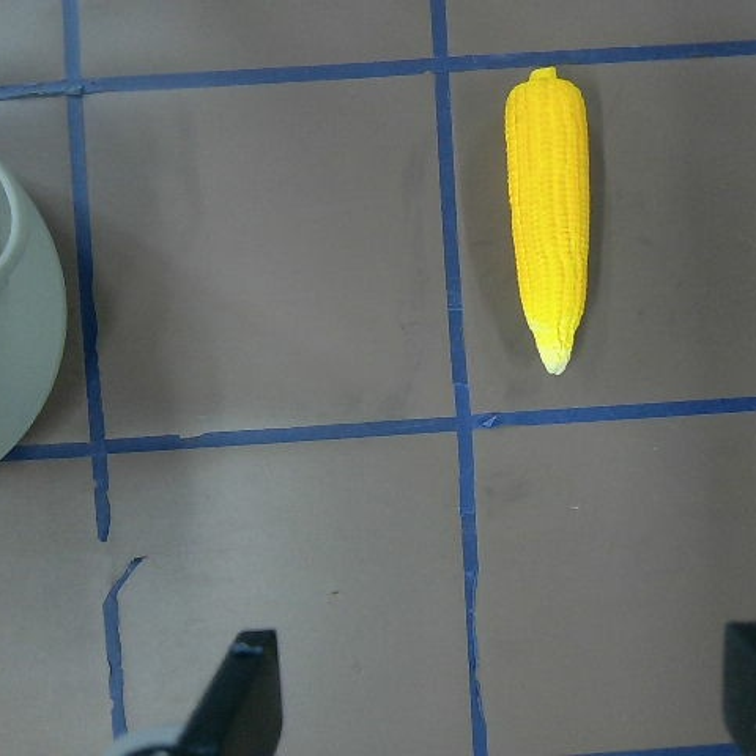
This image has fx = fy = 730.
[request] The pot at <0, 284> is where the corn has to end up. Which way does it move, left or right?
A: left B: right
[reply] A
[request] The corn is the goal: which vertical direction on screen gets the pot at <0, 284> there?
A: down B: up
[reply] B
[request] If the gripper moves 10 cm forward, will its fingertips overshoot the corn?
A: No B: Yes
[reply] A
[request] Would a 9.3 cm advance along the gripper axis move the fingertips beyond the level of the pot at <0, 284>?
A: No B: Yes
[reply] A
